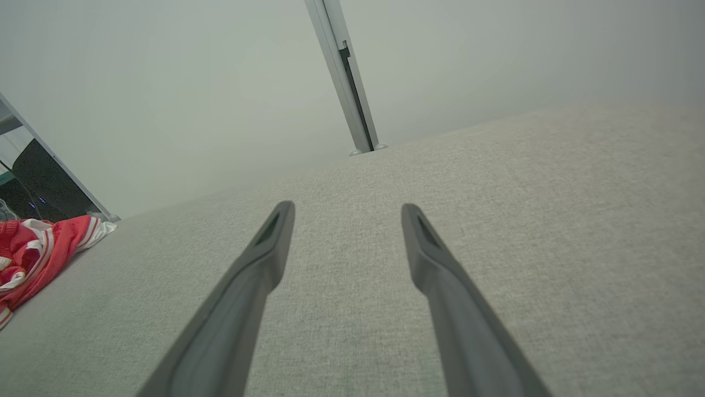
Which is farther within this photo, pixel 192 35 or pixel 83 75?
pixel 83 75

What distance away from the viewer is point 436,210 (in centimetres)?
24.9

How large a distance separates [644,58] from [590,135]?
48.1 centimetres

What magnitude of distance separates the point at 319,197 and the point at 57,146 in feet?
3.49

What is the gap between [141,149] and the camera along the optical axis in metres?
0.80

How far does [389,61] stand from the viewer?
1.936 ft

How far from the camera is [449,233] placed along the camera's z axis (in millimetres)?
221

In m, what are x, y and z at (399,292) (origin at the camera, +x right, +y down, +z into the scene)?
(0.035, 0.069, 0.192)

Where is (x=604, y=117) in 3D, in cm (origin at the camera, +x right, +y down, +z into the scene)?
(29.0, -8.9, 29.7)

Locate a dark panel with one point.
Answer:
(33, 182)

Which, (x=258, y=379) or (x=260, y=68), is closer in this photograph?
(x=258, y=379)

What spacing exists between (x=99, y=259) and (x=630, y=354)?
598 mm

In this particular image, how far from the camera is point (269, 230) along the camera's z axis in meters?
0.09

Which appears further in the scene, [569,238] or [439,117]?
[439,117]

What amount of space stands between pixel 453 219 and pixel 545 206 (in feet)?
0.24

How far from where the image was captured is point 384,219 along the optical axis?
25.8 centimetres

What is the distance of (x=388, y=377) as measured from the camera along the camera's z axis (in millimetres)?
153

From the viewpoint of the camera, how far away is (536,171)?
252 millimetres
